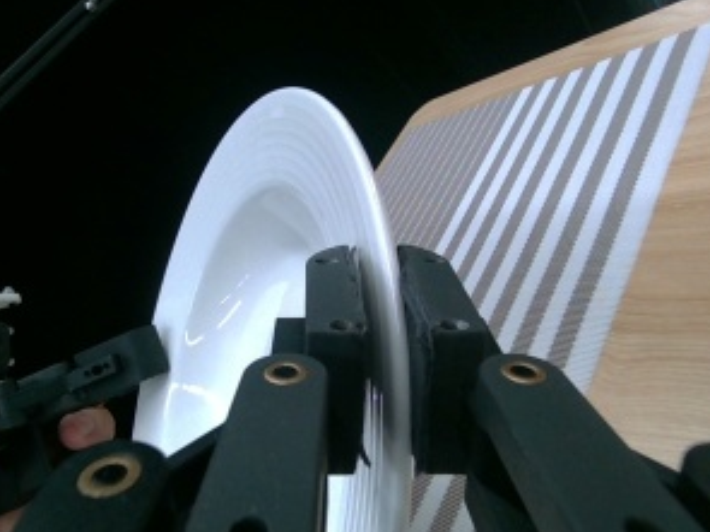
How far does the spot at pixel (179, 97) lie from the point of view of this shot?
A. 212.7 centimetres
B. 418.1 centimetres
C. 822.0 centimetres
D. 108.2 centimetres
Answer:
D
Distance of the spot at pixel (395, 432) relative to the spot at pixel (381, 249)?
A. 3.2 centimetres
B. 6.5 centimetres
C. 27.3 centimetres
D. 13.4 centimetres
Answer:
A
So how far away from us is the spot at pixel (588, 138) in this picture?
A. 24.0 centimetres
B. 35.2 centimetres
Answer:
B
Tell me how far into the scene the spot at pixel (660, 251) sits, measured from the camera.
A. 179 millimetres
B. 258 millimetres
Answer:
B
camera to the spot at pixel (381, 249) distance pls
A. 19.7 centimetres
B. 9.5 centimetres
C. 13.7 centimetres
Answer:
B
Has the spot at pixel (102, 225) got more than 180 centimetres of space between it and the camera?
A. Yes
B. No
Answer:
B
